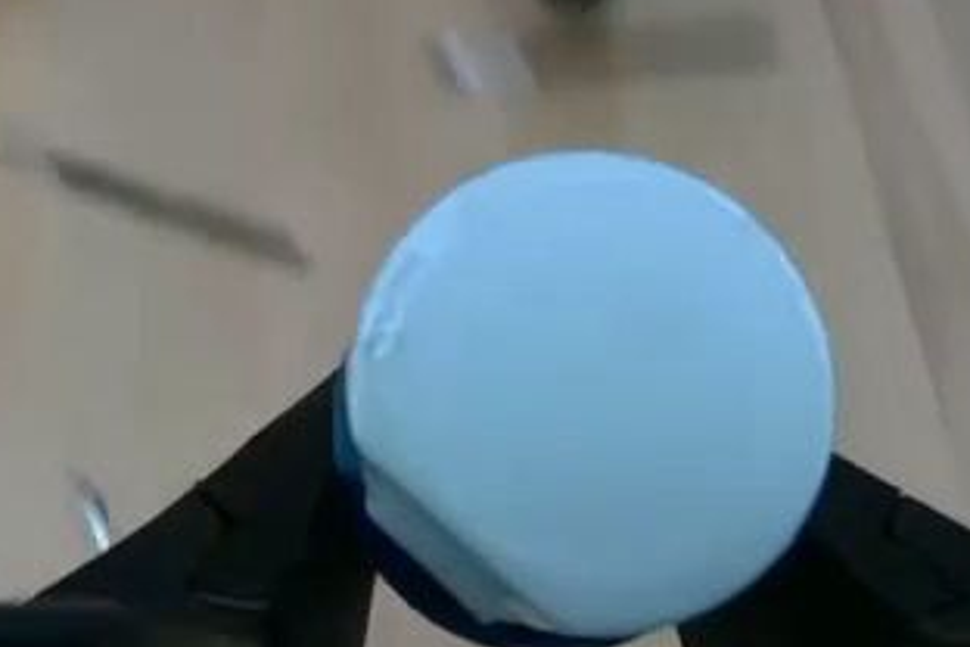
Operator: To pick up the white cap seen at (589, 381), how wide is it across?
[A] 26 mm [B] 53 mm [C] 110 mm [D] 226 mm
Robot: [A] 26 mm
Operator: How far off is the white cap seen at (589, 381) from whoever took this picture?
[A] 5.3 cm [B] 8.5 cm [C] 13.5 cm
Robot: [A] 5.3 cm
